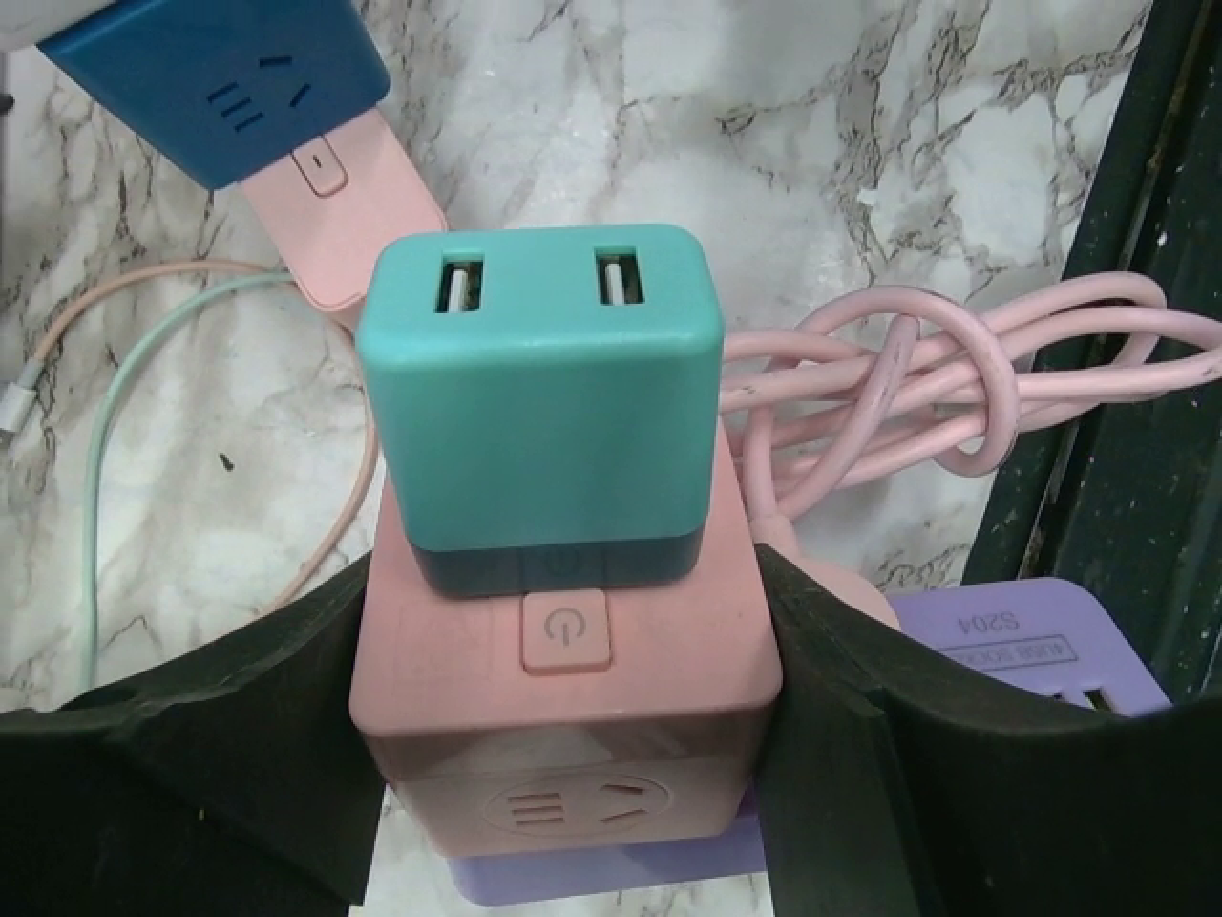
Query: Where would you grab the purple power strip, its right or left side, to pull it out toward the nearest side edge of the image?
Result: Right
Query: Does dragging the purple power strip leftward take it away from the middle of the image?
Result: No
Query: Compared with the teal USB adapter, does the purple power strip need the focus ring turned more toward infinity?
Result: Yes
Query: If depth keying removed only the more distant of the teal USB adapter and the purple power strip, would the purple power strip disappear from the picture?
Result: Yes
